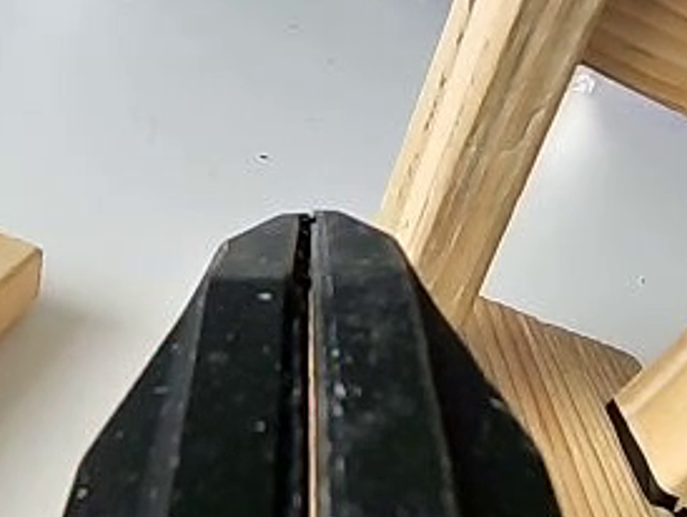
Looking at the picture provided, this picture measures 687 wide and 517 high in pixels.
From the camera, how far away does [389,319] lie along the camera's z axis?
74 millimetres

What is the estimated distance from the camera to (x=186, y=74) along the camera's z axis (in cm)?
32.7

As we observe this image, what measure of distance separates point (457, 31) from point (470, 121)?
2.2 centimetres

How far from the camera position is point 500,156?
0.160m

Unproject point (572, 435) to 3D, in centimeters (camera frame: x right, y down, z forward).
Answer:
(6.5, 5.0, 22.9)

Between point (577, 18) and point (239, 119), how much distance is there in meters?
0.197

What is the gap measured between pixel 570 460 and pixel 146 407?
6.95 inches

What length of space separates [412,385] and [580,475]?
0.167 metres

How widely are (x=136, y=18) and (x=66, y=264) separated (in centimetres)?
17.7

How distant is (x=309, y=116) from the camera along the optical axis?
14.06 inches

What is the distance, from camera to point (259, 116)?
33.3 centimetres

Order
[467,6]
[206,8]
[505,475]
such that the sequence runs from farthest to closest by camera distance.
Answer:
[206,8], [467,6], [505,475]

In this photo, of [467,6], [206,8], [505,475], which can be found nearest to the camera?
[505,475]

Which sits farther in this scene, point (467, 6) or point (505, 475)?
point (467, 6)

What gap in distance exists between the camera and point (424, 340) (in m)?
0.072

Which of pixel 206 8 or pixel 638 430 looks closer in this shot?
pixel 638 430

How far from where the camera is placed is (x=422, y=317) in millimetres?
75

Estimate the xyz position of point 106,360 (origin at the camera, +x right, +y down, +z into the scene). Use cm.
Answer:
(-6.1, 2.6, 19.4)

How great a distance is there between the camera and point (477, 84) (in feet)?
0.497

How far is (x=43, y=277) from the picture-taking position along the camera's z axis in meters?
0.203

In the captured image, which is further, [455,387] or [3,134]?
[3,134]

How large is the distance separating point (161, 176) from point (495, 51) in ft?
0.487

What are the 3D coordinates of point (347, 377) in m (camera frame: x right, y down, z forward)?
(0.000, 0.010, 0.067)
